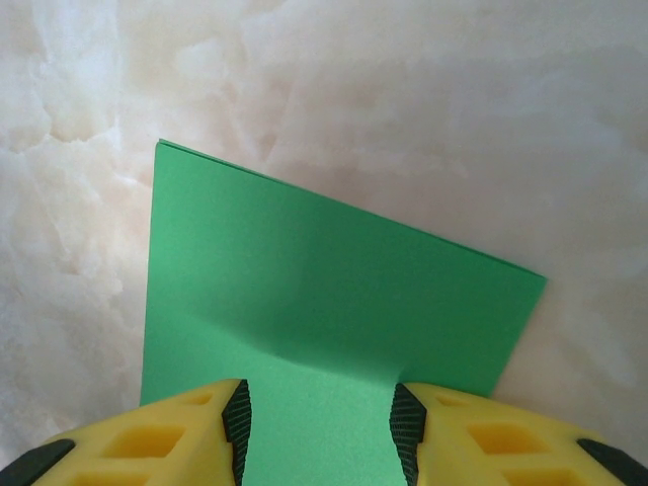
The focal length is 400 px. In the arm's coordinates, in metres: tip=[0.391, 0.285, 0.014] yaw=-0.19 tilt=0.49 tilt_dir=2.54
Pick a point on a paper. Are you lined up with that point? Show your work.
Paper: at (333, 282)
Going straight down, the gripper lands at: (337, 384)
Offset right in the picture ≈ -0.001 m
Offset up in the picture ≈ 0.026 m
Picture right, in the arm's axes = (cos(yaw), sin(yaw)) = (cos(-0.19), sin(-0.19)) = (0.982, -0.189)
Picture up, in the arm's axes = (-sin(yaw), cos(yaw)) = (0.189, 0.982)
Move = offset right · picture right + offset up · picture up = -0.001 · (0.982, -0.189) + 0.026 · (0.189, 0.982) = (0.004, 0.026) m
New position = tip + move = (0.391, 0.285) + (0.004, 0.026) = (0.395, 0.311) m
Distance to move = √(0.004² + 0.026²) = 0.026 m
Lined up (within 0.02 m)? 0.026 ≥ 0.02, so no
